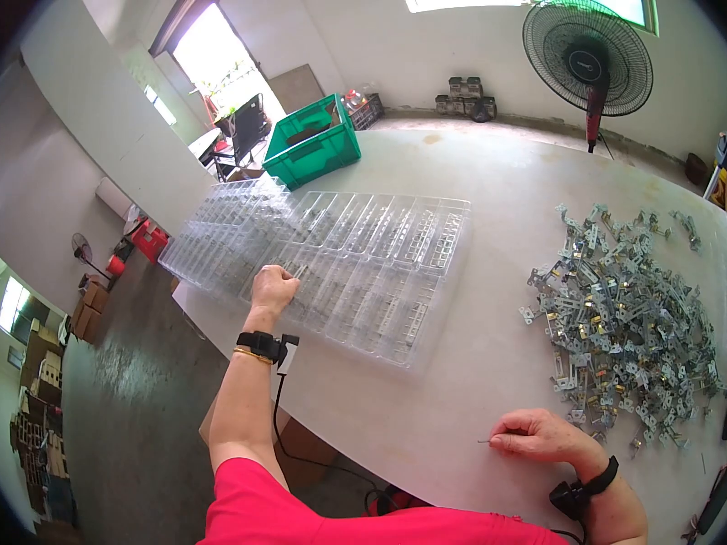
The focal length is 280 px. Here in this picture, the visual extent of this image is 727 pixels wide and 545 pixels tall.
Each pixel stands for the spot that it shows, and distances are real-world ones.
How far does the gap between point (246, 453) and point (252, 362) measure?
137mm

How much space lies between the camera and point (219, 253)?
0.64 metres

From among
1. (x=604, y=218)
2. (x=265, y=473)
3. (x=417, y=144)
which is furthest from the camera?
(x=417, y=144)

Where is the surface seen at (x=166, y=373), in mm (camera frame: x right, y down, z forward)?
(-1806, 891, 1965)

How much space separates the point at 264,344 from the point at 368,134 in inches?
33.74

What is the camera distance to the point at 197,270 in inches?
25.83

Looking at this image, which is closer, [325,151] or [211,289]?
[211,289]

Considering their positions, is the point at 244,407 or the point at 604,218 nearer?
the point at 244,407

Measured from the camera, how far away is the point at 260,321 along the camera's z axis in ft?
1.34

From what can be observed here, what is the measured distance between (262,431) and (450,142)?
34.97 inches

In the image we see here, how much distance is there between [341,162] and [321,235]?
36.2 cm

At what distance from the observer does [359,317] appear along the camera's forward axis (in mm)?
491

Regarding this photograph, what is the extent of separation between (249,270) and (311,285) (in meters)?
0.21

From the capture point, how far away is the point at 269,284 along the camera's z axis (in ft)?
1.48

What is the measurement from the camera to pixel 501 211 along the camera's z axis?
565 millimetres

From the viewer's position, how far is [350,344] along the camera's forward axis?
443mm

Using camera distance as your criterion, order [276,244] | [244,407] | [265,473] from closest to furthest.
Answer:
1. [265,473]
2. [244,407]
3. [276,244]

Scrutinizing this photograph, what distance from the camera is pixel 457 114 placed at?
2.38m

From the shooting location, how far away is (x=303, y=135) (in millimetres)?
1163

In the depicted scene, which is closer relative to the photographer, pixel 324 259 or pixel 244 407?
pixel 244 407

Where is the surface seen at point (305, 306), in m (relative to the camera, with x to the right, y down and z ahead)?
(-0.120, 0.070, 0.566)

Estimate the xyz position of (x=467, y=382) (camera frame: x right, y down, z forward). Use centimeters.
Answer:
(16.8, 17.7, 40.6)

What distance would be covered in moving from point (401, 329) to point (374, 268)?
0.14 metres
